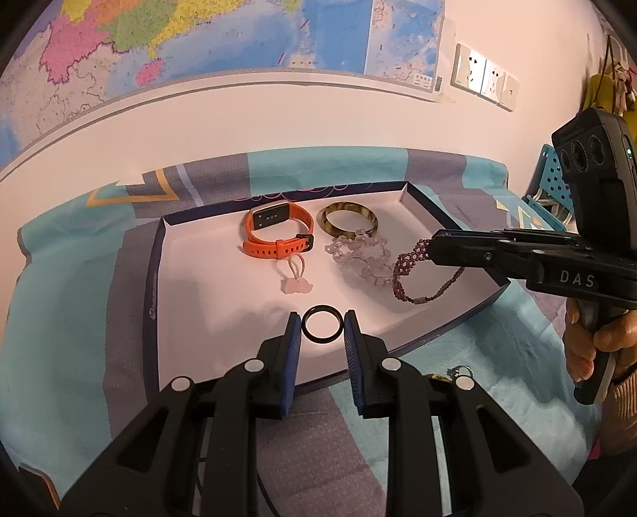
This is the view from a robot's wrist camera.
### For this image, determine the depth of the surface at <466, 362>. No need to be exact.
Seen from the camera, the surface at <466, 362> lies at a depth of 16 centimetres.

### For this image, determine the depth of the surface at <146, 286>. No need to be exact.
Seen from the camera, the surface at <146, 286> lies at a depth of 15 centimetres.

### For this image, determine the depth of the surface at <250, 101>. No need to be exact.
Seen from the camera, the surface at <250, 101> lies at a depth of 25 centimetres.

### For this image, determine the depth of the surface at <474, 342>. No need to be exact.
Seen from the camera, the surface at <474, 342> lies at a depth of 17 centimetres.

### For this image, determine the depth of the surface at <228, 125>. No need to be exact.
Seen from the camera, the surface at <228, 125> lies at a depth of 26 centimetres.

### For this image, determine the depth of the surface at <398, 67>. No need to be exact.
Seen from the camera, the surface at <398, 67> lies at a depth of 27 centimetres.

